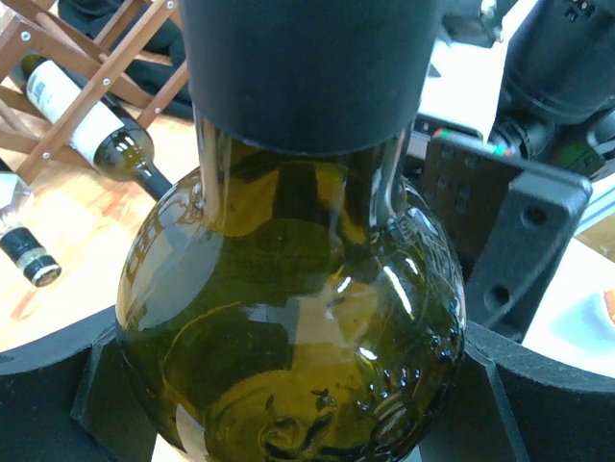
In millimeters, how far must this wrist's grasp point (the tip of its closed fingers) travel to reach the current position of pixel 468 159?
85

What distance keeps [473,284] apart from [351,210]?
113 millimetres

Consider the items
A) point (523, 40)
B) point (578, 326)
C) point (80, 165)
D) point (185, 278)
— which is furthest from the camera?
point (578, 326)

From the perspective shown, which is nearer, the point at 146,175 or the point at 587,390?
the point at 587,390

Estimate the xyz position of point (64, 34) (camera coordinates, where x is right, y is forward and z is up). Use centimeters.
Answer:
(-26.6, 44.1, 21.5)

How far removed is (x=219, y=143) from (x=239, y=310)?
0.096 ft

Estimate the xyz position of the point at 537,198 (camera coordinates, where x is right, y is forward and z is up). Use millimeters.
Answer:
(76, 140, 11)

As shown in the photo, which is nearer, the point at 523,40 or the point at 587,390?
the point at 587,390

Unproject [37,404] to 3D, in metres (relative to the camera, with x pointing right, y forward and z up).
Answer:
(-0.042, 0.063, -0.027)

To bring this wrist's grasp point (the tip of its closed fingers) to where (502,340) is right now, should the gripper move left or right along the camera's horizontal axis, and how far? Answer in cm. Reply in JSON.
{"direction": "right", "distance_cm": 4.9}

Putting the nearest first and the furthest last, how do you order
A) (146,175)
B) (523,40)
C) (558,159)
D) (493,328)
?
(493,328) < (523,40) < (558,159) < (146,175)

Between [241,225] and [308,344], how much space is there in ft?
0.08

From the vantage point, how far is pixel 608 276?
856 mm

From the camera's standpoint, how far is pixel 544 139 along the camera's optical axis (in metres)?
0.22

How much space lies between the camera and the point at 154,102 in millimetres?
523

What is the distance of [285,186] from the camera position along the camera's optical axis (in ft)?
0.21

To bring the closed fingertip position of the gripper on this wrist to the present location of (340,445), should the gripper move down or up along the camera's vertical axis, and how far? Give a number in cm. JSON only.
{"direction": "down", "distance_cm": 2.1}

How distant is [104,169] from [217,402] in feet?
1.51

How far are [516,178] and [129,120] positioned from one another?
1.458 feet

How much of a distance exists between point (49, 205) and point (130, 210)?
0.09 meters

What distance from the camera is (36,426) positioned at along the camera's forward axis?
6.2 centimetres

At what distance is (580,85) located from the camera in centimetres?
19.2

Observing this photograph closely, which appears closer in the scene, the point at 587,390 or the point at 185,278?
the point at 587,390

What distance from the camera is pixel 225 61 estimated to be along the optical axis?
5.4 cm

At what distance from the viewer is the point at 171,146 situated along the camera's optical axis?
62.2cm

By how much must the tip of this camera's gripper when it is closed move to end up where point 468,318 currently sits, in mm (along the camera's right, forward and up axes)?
(70, 18, -15)

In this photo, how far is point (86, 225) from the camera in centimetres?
50.4
